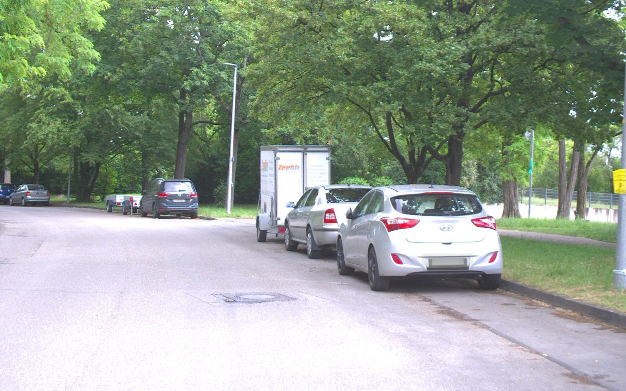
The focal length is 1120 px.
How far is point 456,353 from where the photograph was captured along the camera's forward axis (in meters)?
10.2

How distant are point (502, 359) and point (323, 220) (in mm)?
11999

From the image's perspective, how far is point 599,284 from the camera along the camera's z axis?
46.4ft

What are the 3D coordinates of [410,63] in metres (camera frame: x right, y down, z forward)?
(2.22, -2.83, 24.75)

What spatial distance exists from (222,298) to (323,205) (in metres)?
7.63

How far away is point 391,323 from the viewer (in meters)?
12.3

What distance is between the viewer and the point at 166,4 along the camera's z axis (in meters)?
45.4

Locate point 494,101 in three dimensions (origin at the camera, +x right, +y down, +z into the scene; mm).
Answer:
(4635, -2268, 28208)

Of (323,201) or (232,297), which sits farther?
(323,201)

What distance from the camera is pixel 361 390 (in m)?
8.29

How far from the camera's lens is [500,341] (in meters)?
10.9

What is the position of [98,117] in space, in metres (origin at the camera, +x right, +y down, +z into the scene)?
(-13.15, -4.56, 69.11)

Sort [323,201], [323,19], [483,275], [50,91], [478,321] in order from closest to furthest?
[478,321] → [483,275] → [323,201] → [323,19] → [50,91]

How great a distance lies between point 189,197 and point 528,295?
3126 centimetres

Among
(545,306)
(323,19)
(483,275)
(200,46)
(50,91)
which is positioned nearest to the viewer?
(545,306)

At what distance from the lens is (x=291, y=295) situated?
582 inches

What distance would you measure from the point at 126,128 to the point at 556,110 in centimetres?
4667

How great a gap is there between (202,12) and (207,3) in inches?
109

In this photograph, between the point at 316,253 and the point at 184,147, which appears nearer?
the point at 316,253

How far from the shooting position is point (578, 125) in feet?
84.9

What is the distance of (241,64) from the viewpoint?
44.6 metres

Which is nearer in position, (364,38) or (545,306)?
(545,306)

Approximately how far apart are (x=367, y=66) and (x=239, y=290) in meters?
10.5
